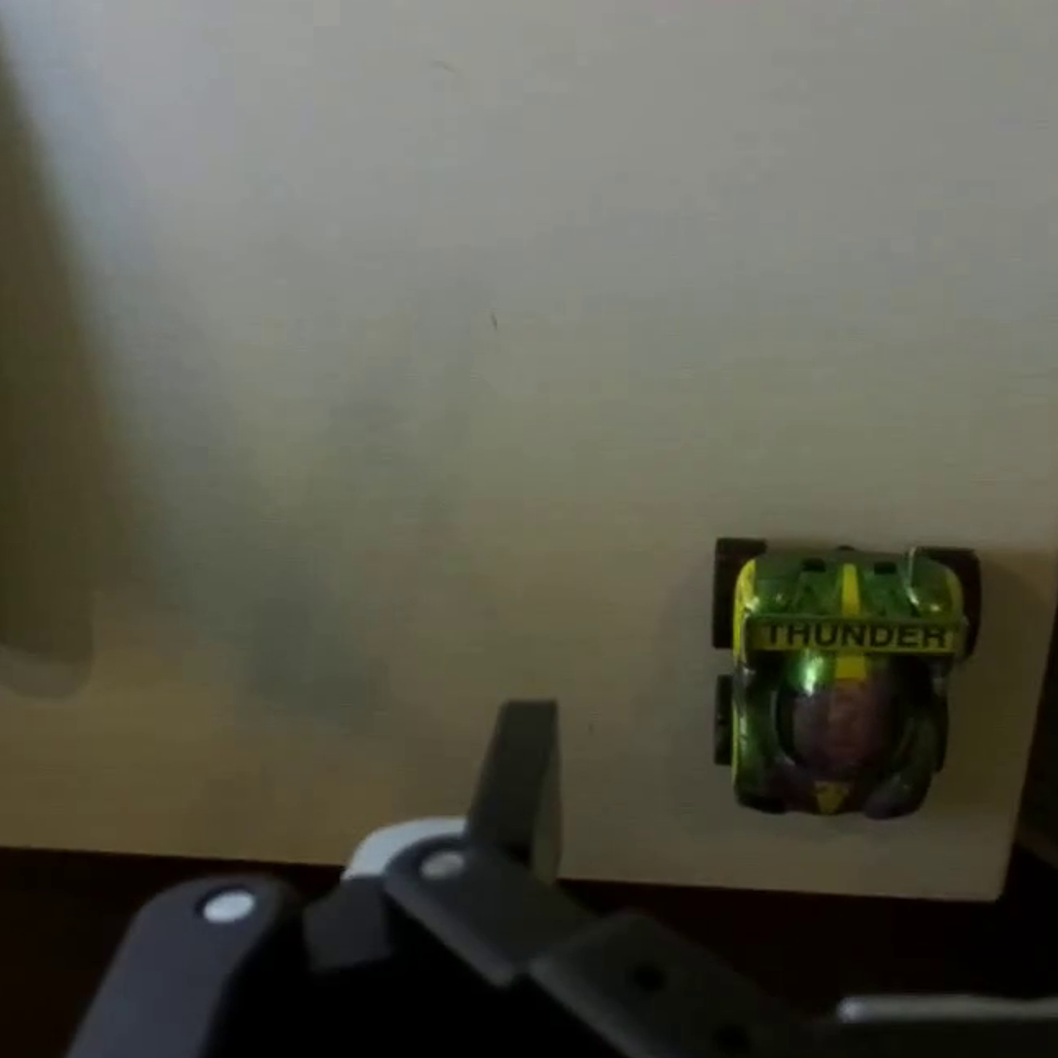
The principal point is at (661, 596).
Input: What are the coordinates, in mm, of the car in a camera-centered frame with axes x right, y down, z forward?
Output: (43, 7, 272)
